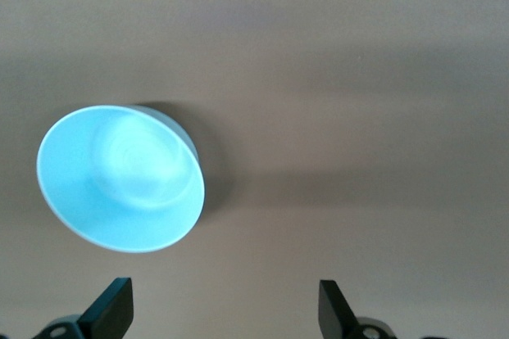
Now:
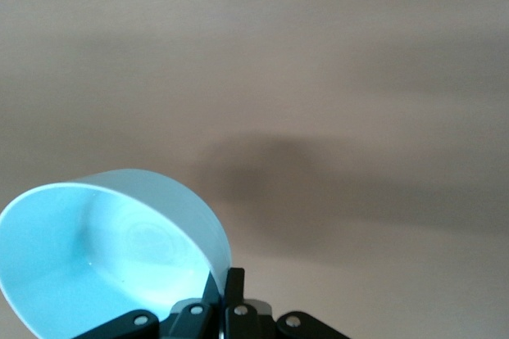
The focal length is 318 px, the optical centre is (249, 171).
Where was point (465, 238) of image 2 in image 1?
[292, 199]
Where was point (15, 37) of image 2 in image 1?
out of view
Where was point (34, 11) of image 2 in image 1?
out of view
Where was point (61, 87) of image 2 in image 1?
out of view
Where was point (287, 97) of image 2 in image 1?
[107, 83]
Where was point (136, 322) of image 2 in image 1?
on the gripper
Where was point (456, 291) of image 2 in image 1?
[298, 248]
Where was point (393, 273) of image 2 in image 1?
[243, 242]
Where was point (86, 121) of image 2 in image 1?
out of view
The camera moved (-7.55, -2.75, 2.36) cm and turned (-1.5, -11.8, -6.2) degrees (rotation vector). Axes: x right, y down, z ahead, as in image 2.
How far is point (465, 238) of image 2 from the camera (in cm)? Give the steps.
In image 1: (292, 199)
Lens distortion: small
With the camera's turn undone = (292, 199) rotated by (1.5, 11.8, 6.2) degrees = (358, 200)
Parallax in x = 358 - 465 = -107 px
Pixels from centre = 358 - 249 = 109 px
Depth = (focal length × move right - pixels from centre × move ahead) / parallax = (318 × (-7.55) - 109 × 2.36) / (-107) = (-2400.9 - 257.24) / (-107) = -2658.14 / (-107) = 24.8 cm
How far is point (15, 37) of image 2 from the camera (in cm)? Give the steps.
In image 1: out of view, so can't triangulate
Depth by eye ≈ 26.2 cm
